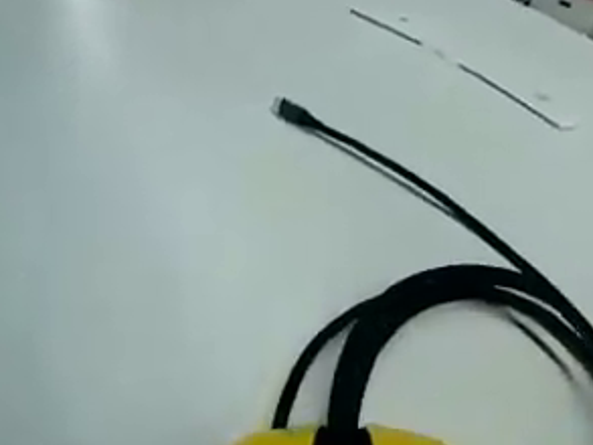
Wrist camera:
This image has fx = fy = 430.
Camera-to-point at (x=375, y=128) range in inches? 10.6
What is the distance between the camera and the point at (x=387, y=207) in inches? 8.3
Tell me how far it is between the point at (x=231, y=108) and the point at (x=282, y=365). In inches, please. 7.2
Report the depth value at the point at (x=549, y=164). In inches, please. 10.4
